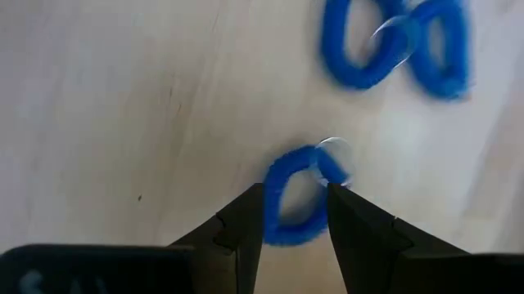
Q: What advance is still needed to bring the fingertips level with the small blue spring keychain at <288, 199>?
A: 0.020 m.
